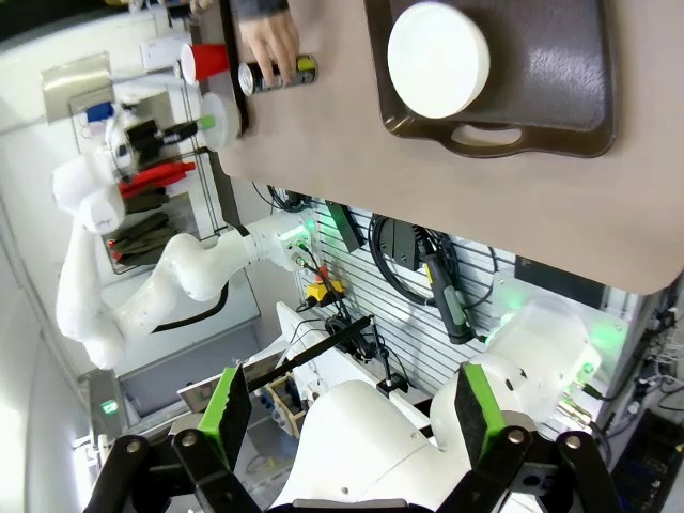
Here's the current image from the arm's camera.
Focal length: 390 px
Query: The surface at <29, 290>: less than 1.3 metres from camera?
Result: No.
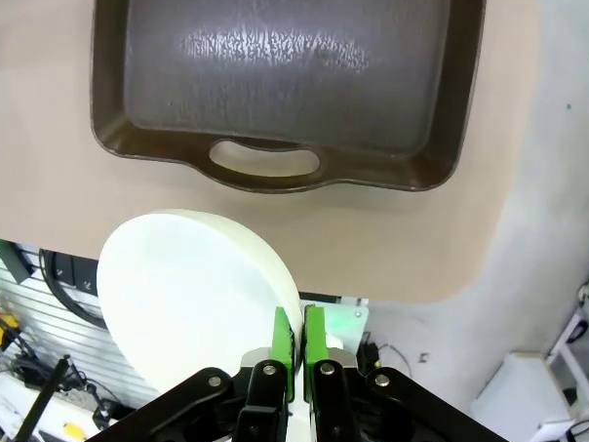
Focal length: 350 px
Query: The surface at <93, 359>: less than 0.3 metres from camera?
Result: No.
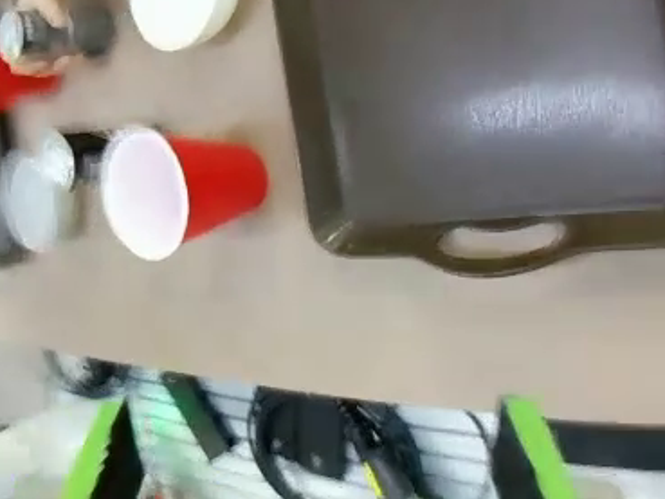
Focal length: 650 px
Query: The surface at <301, 76>: less than 0.2 metres from camera?
Result: No.
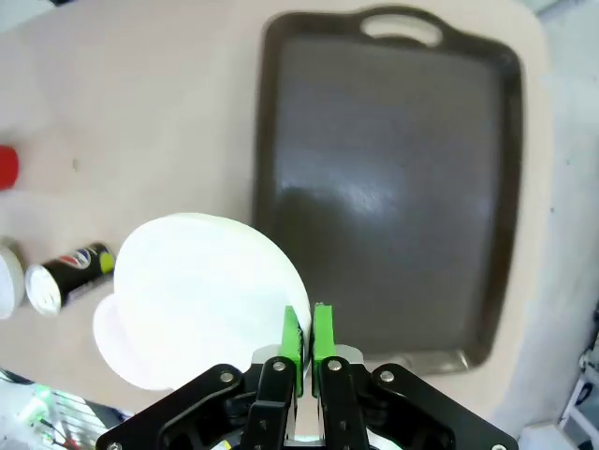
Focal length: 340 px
Query: The surface at <587, 247>: less than 0.7 metres from camera?
Result: No.
